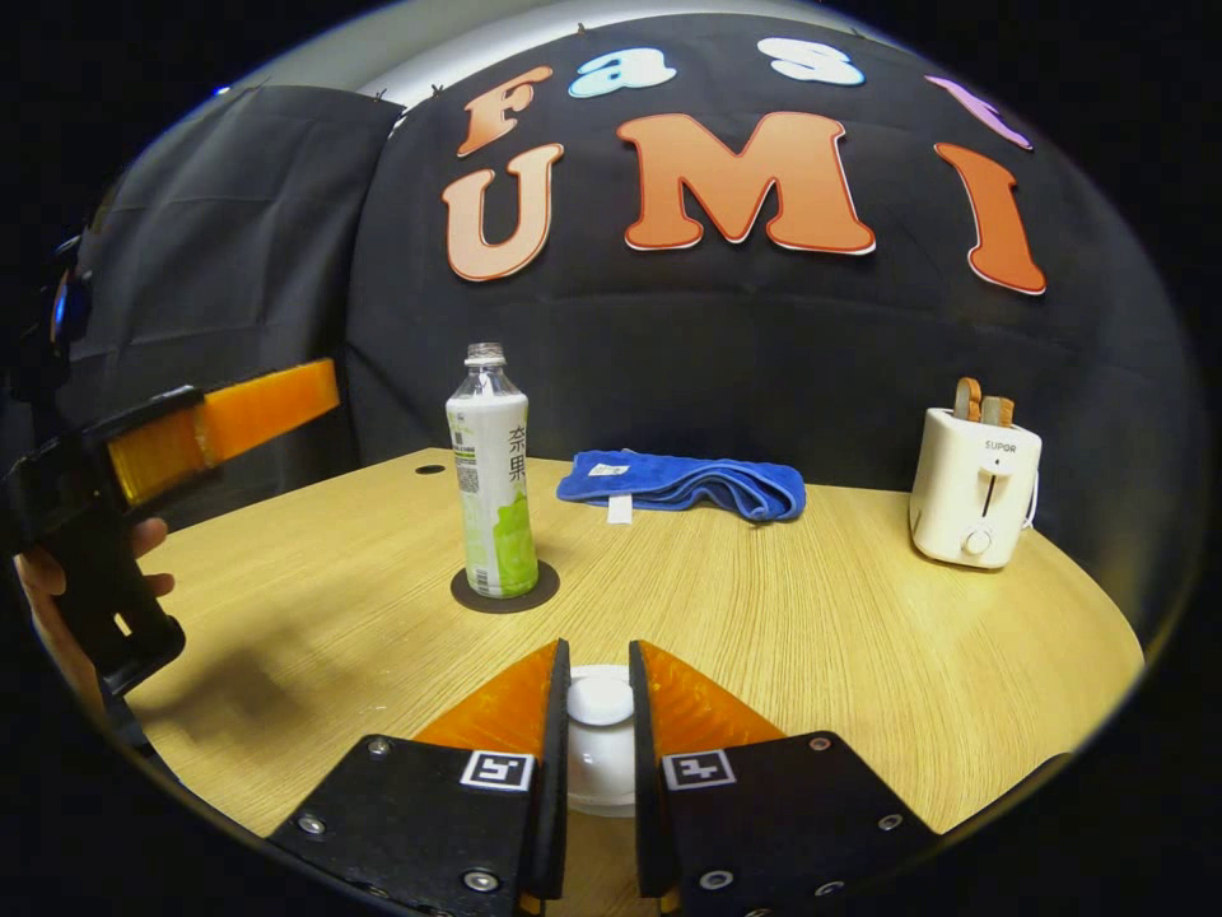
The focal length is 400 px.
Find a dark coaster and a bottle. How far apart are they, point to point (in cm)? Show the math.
Dark coaster: at (497, 606), depth ≈ 29.0 cm
Bottle: at (485, 409), depth ≈ 25.7 cm
Offset in the image plane ≈ 16.5 cm
Depth offset = 29.0 - 25.7 = 3.3 cm
Straight-line distance = √(offset in the image plane² + depth offset²) = √(16.5² + 3.3²) = 16.8 cm
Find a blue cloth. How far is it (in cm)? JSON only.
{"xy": [758, 488], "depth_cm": 43.0}
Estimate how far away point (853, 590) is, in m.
0.269
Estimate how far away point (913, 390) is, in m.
0.401
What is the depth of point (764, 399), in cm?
51.7
